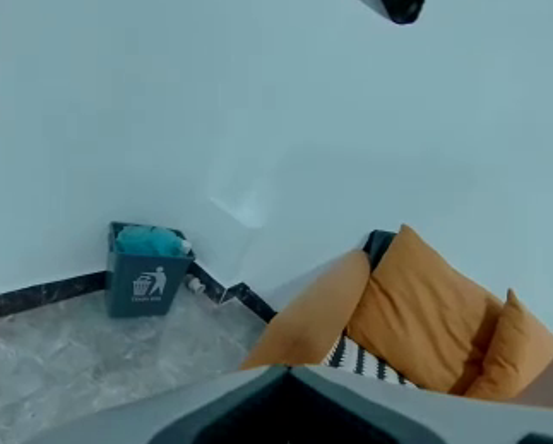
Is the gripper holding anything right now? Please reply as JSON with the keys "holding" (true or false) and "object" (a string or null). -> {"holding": false, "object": null}
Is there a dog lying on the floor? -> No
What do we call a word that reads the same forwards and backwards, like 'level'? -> A word that reads the same in both directions is called a palindrome.
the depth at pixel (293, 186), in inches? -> 42.1 in
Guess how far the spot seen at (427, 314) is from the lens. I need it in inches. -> 24.6 in
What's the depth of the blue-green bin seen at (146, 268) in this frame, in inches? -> 31.2 in
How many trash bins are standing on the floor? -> Just one
